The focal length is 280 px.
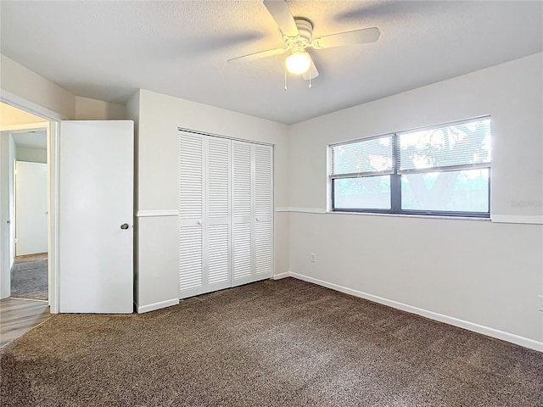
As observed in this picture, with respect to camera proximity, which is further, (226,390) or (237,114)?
(237,114)

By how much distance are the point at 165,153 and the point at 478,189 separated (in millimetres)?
3234

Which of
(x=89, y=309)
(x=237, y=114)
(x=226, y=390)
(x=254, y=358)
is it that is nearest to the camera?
(x=226, y=390)

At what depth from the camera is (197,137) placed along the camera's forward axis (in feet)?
11.7

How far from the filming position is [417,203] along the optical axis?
310 cm

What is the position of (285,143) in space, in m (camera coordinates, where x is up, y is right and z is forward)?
(0.94, 0.22, 4.48)

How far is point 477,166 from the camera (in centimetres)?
263

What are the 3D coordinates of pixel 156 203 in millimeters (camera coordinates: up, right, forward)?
(5, -1289, 3191)

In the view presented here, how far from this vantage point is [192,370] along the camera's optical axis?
202 cm

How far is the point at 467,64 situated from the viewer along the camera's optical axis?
2.45 metres

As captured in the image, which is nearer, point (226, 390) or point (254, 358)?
point (226, 390)

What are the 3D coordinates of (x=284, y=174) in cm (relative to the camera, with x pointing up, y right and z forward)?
(46, 21, 446)

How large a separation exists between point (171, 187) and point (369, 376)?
2.65 metres

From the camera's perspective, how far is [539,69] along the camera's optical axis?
89.5 inches

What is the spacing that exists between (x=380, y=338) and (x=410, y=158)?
6.22 ft

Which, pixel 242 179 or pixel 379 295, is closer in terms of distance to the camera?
pixel 379 295

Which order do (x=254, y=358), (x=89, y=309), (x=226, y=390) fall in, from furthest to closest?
(x=89, y=309)
(x=254, y=358)
(x=226, y=390)

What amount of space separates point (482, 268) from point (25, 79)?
4437 mm

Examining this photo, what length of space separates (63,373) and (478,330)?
133 inches

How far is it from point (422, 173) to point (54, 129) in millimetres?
3898

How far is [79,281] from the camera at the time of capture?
2.99 m

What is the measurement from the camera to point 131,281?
305 centimetres

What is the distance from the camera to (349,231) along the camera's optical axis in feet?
12.1
